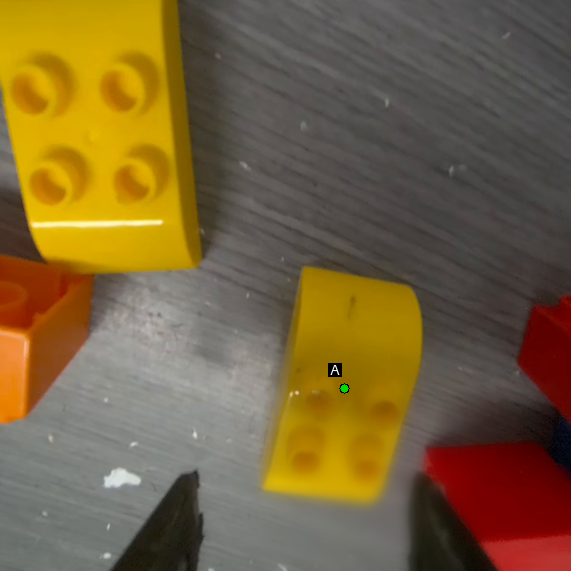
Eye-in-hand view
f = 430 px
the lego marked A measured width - 33 mm
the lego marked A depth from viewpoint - 106 mm
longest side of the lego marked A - 56 mm
